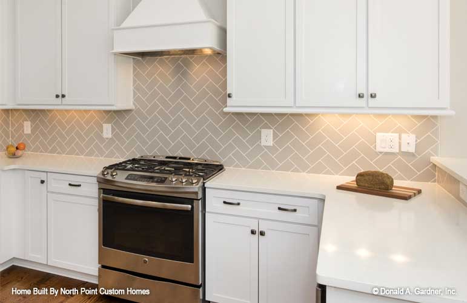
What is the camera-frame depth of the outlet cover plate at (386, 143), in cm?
236.5
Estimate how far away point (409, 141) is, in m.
2.322
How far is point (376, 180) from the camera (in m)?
2.035
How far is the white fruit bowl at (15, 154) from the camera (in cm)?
321.1
